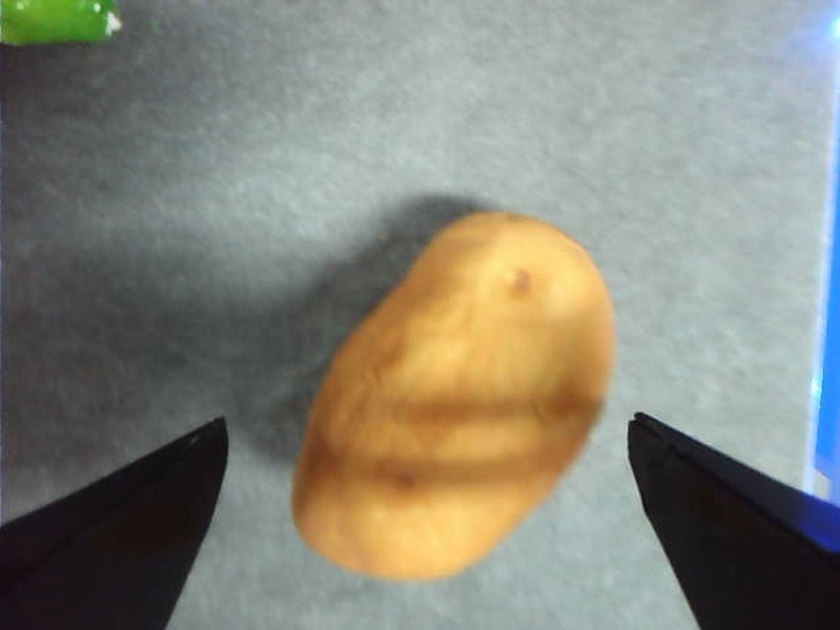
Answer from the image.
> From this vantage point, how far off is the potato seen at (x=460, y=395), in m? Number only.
0.122
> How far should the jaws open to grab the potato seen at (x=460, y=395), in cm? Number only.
5.7
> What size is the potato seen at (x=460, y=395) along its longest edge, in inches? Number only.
3.7
